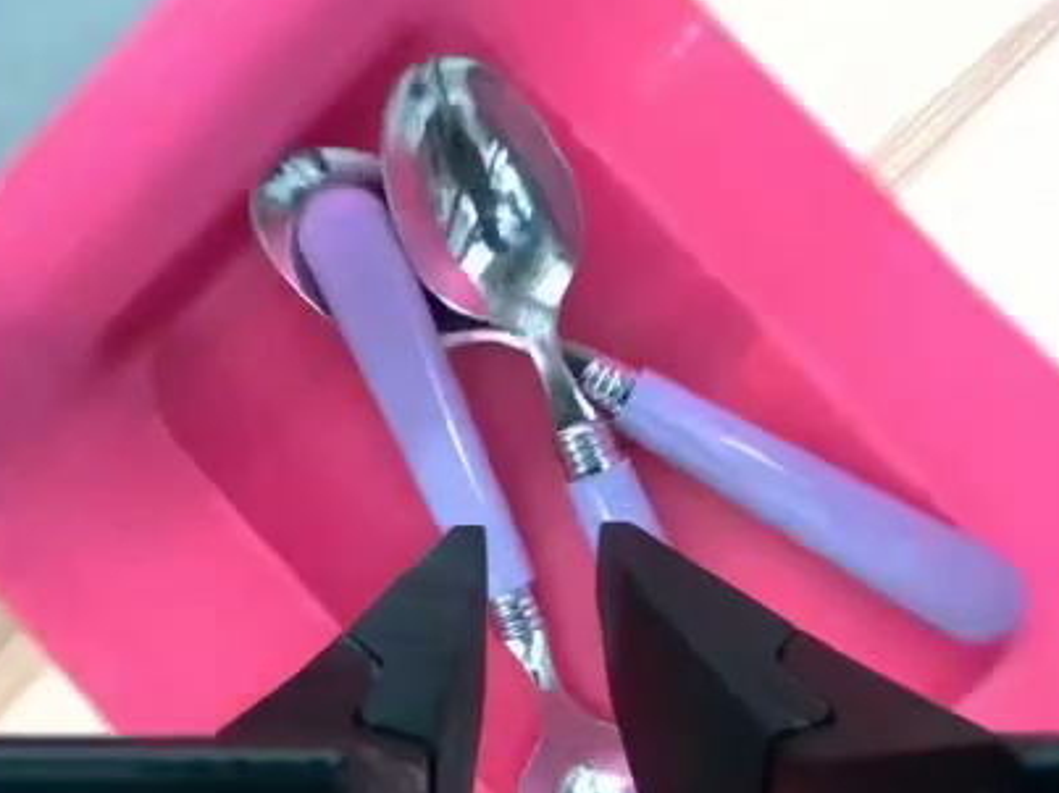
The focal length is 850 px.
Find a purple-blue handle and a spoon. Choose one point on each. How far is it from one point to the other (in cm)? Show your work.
Purple-blue handle: at (348, 242), depth ≈ 15.8 cm
Spoon: at (476, 177), depth ≈ 14.6 cm
Gap across the image ≈ 2.5 cm
Depth gap = 15.8 − 14.6 = 1.2 cm
Total distance = √(gap across the image² + depth gap²) = √(2.5² + 1.2²) = 2.8 cm
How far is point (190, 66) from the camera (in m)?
0.12
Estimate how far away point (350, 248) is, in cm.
15.9
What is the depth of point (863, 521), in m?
0.16
